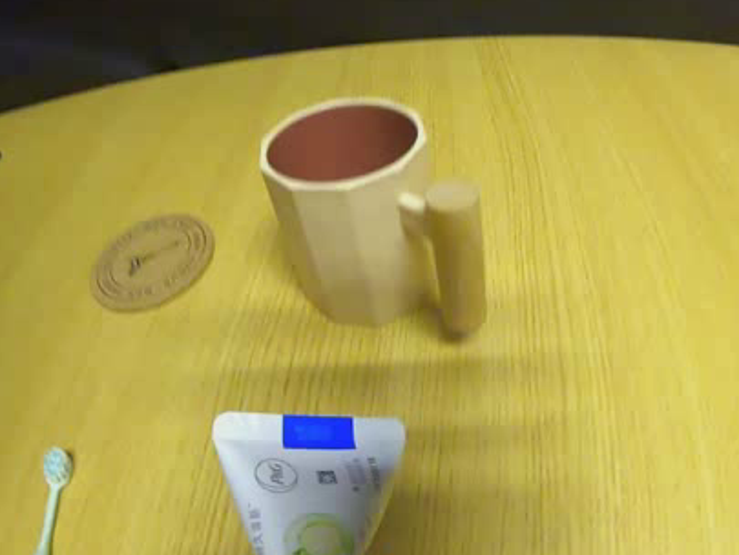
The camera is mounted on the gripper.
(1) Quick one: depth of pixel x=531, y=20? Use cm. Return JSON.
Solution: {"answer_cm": 51.7}
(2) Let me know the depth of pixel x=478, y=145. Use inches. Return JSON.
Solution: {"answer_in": 15.8}
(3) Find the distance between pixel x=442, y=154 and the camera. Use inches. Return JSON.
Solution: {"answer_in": 15.7}
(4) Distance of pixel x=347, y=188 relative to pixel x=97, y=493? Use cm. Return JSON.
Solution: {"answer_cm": 19.7}
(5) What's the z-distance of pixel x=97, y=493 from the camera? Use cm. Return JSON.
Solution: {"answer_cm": 23.9}
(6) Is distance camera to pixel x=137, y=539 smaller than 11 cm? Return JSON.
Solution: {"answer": false}
